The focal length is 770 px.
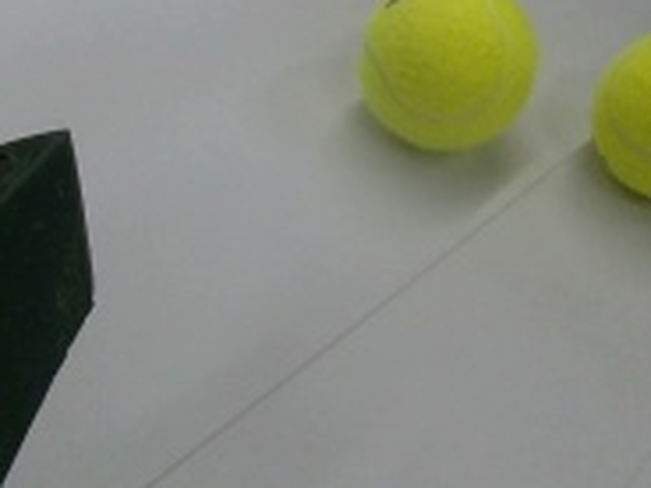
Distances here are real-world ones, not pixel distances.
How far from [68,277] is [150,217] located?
167 millimetres

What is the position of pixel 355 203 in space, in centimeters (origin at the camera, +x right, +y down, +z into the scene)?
(1.1, -1.5, 28.0)

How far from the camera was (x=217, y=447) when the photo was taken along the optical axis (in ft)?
0.70

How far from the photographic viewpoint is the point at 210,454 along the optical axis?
21.1cm

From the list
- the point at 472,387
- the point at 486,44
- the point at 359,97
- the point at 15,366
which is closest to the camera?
the point at 15,366

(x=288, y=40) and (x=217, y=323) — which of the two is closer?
(x=217, y=323)

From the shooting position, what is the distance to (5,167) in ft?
0.29

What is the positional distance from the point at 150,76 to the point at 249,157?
0.189 ft

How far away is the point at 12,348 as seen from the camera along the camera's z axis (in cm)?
8.2

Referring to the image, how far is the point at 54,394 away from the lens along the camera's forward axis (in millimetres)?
215

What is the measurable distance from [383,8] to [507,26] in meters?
0.04

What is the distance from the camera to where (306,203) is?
277mm

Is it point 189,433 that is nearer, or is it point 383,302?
point 189,433

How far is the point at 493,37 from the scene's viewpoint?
26.2 centimetres

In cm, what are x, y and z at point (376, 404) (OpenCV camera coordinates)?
(1.5, 4.8, 22.9)

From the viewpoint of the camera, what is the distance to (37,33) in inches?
12.37

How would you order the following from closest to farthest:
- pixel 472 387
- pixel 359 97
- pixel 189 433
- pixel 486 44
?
pixel 189 433
pixel 472 387
pixel 486 44
pixel 359 97

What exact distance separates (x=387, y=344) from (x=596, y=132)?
12.5 centimetres

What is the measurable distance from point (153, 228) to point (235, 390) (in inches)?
2.60

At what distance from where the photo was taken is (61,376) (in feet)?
0.72

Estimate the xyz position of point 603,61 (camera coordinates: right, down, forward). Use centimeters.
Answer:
(13.4, -8.8, 36.4)

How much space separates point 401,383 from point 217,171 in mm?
103
